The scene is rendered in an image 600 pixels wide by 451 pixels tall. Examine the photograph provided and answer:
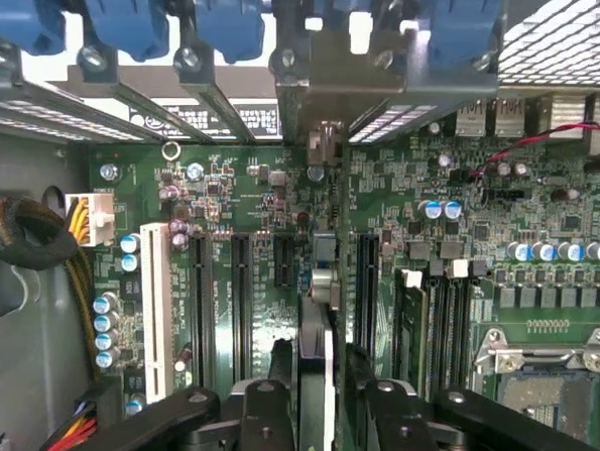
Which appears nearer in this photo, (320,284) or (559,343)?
(320,284)

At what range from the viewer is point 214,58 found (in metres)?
0.08

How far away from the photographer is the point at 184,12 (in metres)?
0.08

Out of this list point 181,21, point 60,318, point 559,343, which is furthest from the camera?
point 559,343

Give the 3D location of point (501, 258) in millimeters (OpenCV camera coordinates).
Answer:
(101, 17, 199)

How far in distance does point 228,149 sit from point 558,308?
18.4cm

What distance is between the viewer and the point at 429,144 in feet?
0.63

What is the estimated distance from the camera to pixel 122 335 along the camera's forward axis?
19.6cm

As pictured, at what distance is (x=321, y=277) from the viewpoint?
13.8cm

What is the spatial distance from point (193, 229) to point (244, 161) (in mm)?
41

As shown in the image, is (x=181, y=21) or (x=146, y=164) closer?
(x=181, y=21)

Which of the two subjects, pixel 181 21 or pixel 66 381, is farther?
pixel 66 381

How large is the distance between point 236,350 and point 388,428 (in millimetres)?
127

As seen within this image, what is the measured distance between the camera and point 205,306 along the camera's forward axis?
19.6cm

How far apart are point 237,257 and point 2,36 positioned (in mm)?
133

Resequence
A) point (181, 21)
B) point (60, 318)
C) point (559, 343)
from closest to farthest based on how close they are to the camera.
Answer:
point (181, 21)
point (60, 318)
point (559, 343)

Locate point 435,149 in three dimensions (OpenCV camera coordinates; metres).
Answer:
(0.065, -0.037, 0.193)

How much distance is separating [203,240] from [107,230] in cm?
4.5

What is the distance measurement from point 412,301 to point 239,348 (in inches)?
3.47

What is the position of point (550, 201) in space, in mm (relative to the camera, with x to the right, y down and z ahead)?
(124, -12, 197)

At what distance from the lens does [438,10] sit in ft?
0.23

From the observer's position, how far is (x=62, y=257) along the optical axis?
14.7cm

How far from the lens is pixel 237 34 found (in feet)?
0.24
